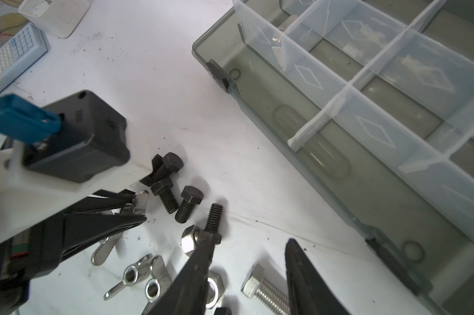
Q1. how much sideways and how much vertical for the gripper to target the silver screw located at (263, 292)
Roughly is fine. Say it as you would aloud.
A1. Fifteen millimetres right, eighty-one millimetres down

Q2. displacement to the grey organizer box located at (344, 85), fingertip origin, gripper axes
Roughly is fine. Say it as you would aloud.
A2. Seventy-seven millimetres right, sixty-three millimetres up, eighty-two millimetres forward

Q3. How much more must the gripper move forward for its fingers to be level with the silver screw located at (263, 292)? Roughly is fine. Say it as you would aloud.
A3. Twenty millimetres

